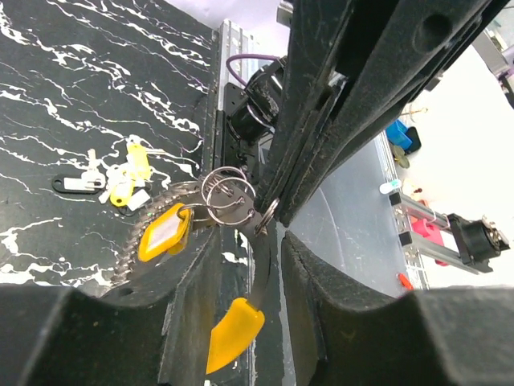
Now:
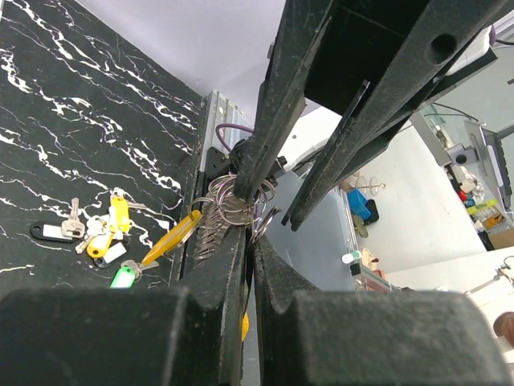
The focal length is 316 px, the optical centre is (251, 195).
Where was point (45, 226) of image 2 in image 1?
[65, 179]
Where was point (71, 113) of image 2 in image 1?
[73, 62]
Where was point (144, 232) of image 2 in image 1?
[166, 178]
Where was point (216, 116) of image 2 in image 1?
[230, 49]
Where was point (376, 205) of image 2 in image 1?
[417, 132]
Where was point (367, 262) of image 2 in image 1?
[409, 193]
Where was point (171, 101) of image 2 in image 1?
[179, 38]
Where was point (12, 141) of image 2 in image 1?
[18, 97]
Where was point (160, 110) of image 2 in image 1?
[168, 49]
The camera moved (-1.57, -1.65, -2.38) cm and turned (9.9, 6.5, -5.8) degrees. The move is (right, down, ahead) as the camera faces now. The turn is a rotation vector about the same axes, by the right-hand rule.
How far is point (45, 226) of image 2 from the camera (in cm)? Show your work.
Same point in image 1: (65, 179)
Lens distortion: small
Corrected for the turn = (65, 179) rotated by (-9.9, -6.5, 5.8) degrees = (13, 212)
Parallax in x = 13 - 45 = -32 px
Pixels from centre = 13 - 251 = -238 px
Depth = (focal length * move right - pixels from centre * move ahead) / parallax = (316 * (-1.57) - (-238) * (-2.38)) / (-32) = (-496.12 - 566.44) / (-32) = -1062.56 / (-32) = 33.2 cm
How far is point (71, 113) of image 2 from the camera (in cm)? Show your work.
Same point in image 1: (73, 62)
Lens distortion: small
Corrected for the turn = (73, 62) rotated by (-9.9, -6.5, 5.8) degrees = (48, 97)
Parallax in x = 48 - 71 = -23 px
Pixels from centre = 48 - 251 = -203 px
Depth = (focal length * move right - pixels from centre * move ahead) / parallax = (316 * (-1.57) - (-203) * (-2.38)) / (-23) = (-496.12 - 483.14) / (-23) = -979.26 / (-23) = 42.6 cm
